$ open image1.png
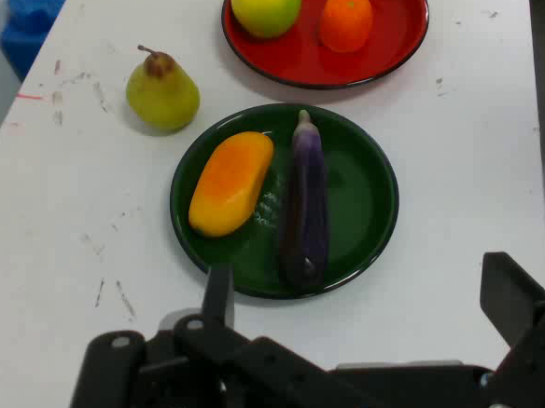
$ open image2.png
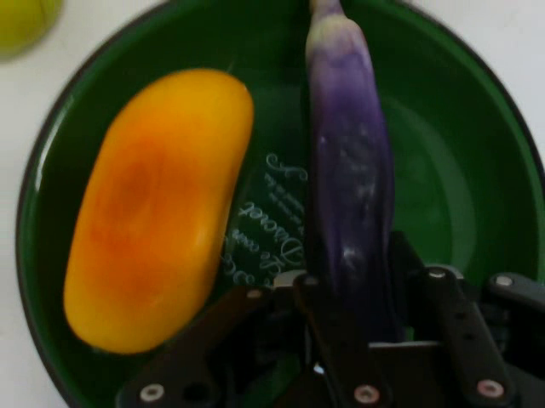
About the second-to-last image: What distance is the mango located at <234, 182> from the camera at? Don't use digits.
Fifty-four centimetres.
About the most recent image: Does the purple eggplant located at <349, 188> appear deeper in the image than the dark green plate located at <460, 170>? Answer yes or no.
No.
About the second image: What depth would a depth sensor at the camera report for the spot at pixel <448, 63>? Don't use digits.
Twenty-two centimetres.
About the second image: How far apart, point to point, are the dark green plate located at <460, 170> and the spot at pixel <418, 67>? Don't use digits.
Five centimetres.
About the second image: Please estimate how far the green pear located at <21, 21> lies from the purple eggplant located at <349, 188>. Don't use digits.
Sixteen centimetres.
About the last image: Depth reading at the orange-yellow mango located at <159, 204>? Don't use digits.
Twenty centimetres.
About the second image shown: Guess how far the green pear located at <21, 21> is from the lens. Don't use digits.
Twenty-two centimetres.
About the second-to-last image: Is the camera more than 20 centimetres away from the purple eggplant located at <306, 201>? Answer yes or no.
Yes.
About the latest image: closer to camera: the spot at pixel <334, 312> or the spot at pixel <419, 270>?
The spot at pixel <334, 312>.
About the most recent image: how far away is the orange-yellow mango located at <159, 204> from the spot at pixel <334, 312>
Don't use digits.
Ten centimetres.
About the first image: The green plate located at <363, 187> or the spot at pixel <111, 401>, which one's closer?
The spot at pixel <111, 401>.
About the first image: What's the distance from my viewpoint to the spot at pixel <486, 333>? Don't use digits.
Fifty centimetres.
